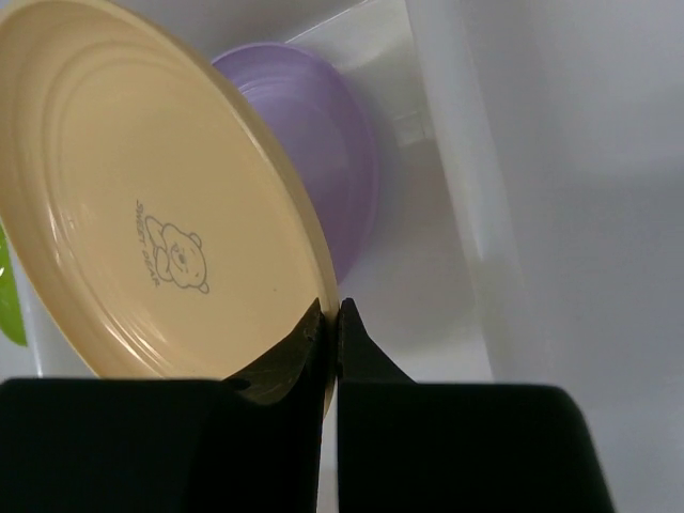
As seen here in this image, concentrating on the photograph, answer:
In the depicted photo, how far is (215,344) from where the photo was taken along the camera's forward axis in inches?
7.69

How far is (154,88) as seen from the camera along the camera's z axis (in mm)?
152

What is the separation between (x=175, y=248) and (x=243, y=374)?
11.9cm

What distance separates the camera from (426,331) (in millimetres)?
283

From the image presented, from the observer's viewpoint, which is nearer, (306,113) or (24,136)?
(24,136)

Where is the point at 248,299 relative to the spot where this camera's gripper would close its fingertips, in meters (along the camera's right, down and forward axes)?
(-0.037, 0.000, 0.025)

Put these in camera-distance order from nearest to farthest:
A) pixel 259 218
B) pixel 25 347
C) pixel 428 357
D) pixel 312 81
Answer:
pixel 259 218 → pixel 428 357 → pixel 312 81 → pixel 25 347

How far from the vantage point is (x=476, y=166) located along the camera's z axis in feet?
0.87

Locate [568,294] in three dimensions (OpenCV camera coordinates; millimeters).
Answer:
(128, 24, 246)

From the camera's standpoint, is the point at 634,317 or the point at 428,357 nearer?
the point at 634,317

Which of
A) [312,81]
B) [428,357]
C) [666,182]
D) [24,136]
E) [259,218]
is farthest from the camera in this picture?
[312,81]

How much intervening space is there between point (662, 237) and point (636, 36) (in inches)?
4.31

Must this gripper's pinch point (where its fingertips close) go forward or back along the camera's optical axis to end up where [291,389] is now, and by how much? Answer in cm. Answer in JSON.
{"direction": "back", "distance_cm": 7.8}

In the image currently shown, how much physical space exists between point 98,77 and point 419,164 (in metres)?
0.18

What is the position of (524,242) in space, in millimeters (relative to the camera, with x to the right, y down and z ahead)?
(105, -7, 255)

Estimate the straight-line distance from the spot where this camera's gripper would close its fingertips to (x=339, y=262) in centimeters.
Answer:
15.5

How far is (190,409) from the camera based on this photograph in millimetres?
33

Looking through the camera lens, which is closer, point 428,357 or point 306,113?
point 428,357

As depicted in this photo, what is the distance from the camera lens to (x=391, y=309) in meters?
0.29

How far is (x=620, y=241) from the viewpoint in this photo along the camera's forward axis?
23.3cm

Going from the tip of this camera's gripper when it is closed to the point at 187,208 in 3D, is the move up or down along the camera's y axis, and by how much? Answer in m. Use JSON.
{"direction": "up", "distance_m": 0.037}

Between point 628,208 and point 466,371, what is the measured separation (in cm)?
13.6

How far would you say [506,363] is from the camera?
0.26 metres

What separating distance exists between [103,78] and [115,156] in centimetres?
3.2

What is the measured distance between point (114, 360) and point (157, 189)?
0.347 ft

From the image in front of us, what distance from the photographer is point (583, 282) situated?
24.3 centimetres

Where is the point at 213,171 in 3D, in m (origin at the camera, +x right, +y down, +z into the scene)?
(-0.052, -0.031, 0.156)
